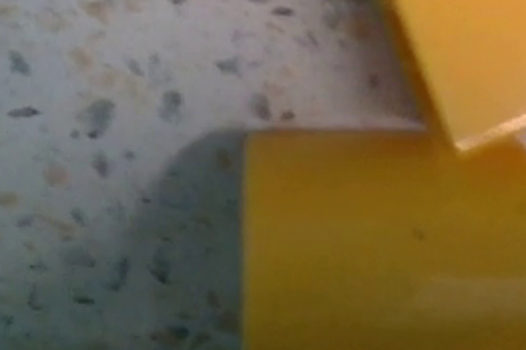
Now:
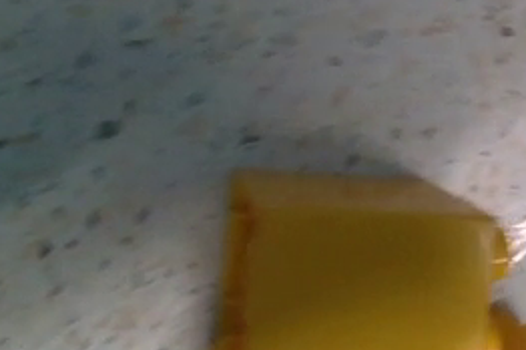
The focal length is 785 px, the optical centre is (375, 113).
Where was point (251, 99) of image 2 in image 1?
out of view
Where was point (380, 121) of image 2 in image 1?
out of view
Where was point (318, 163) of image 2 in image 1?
out of view
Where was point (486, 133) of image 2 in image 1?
out of view
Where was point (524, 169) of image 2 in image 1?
out of view
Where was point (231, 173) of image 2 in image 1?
out of view
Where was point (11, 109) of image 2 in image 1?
out of view
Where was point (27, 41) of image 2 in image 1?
out of view
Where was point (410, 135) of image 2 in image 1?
out of view
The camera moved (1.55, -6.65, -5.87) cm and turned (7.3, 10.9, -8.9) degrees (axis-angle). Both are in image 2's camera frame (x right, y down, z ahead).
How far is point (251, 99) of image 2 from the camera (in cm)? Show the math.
Match in image 1: out of view, so can't triangulate
Depth ~ 14.1 cm
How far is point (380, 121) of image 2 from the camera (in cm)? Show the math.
Match in image 1: out of view, so can't triangulate
Depth ~ 14.9 cm
